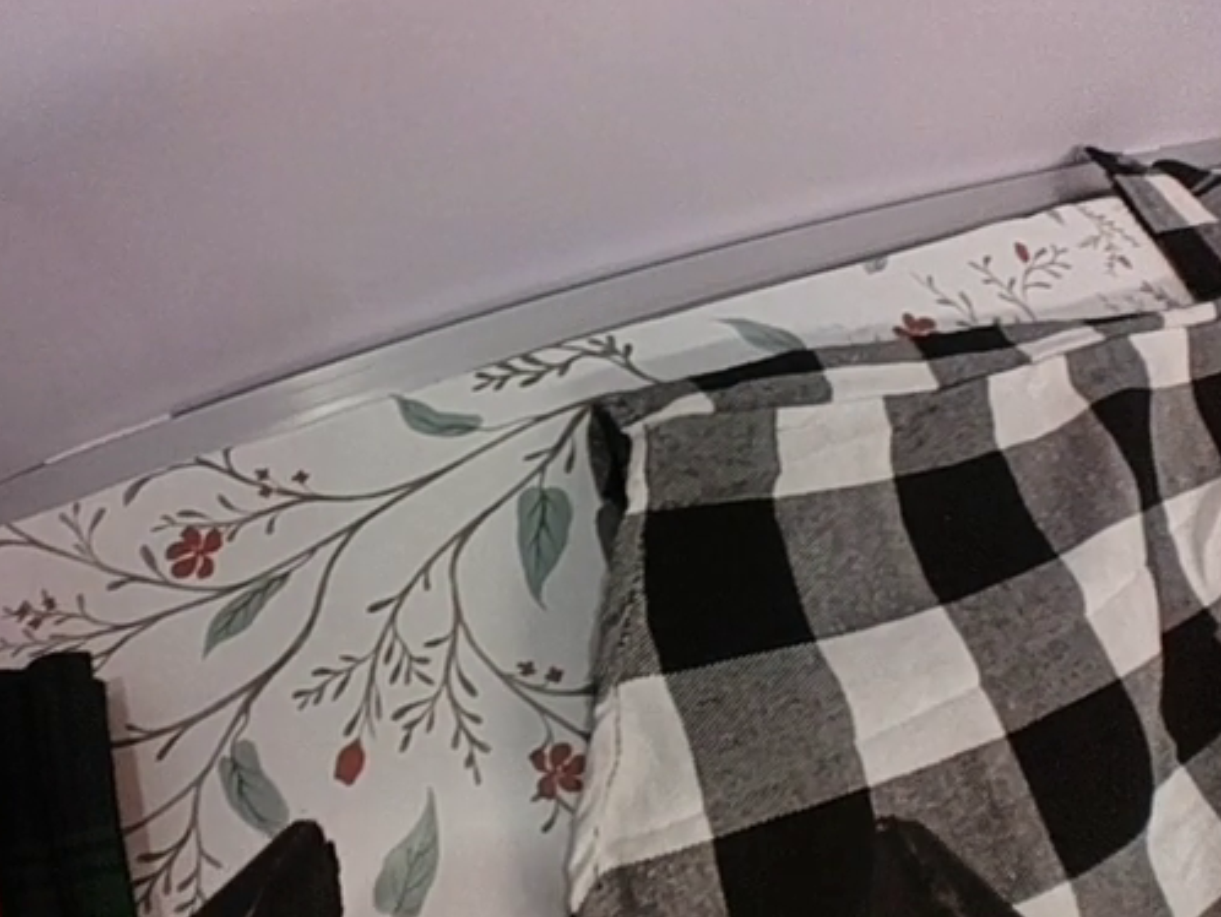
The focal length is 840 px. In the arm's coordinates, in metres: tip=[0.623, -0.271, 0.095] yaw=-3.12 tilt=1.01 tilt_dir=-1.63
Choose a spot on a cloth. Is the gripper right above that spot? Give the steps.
Cloth: pixel (1033, 592)
Where the gripper would land: (555, 888)
Error right in the image ≈ 0.126 m
Error up in the image ≈ 0.068 m
Image right, in the arm's axes = (cos(yaw), sin(yaw)) = (cos(-3.12), sin(-3.12)) = (-1.000, -0.022)
Image up, in the arm's axes = (-sin(yaw), cos(yaw)) = (0.022, -1.000)
Move = error right × image right + error up × image up = 0.126 × (-1.000, -0.022) + 0.068 × (0.022, -1.000) = (-0.125, -0.071) m
Goal = tip + move = (0.623, -0.271) + (-0.125, -0.071) = (0.498, -0.342) m
Distance to move = √((-0.125)² + (-0.071)²) = 0.144 m
Lined up (within 0.02 m)? 0.144 ≥ 0.02, so no
